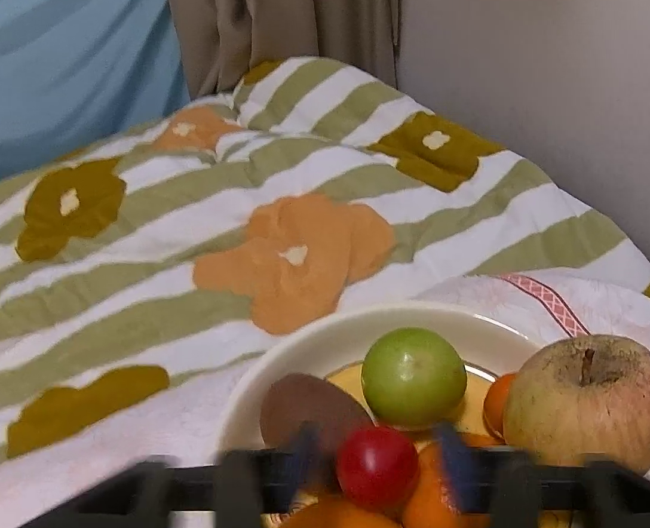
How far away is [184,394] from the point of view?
0.272 meters

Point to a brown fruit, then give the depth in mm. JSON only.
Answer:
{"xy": [307, 408], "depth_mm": 197}

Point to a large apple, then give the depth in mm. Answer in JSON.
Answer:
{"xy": [588, 399], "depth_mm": 129}

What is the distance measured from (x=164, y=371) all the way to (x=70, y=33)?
3.551 ft

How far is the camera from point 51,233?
0.697 m

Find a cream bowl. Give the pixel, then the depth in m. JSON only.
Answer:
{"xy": [290, 352], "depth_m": 0.230}

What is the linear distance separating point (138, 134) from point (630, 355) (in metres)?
1.125

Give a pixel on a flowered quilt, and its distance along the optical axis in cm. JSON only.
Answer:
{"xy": [278, 250], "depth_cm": 61.9}

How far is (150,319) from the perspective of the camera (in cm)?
53.7

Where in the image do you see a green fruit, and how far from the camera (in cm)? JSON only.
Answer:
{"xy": [413, 378], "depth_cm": 19.5}

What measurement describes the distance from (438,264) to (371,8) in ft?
3.118

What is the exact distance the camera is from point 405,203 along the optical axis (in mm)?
660

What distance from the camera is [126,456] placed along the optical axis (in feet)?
0.733

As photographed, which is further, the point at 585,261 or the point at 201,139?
the point at 201,139

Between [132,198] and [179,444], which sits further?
[132,198]

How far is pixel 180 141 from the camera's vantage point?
0.893 metres

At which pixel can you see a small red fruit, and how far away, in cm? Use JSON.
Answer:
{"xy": [377, 465], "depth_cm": 14.8}

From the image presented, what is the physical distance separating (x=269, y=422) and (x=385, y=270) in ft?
1.320

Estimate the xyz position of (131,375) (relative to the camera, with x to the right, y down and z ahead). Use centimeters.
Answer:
(-23.3, 12.4, 48.4)

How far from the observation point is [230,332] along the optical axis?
520 mm

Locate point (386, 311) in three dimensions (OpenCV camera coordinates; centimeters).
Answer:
(3.4, 2.6, 24.4)

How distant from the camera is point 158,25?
1100 millimetres

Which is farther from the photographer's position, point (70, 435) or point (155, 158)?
point (155, 158)
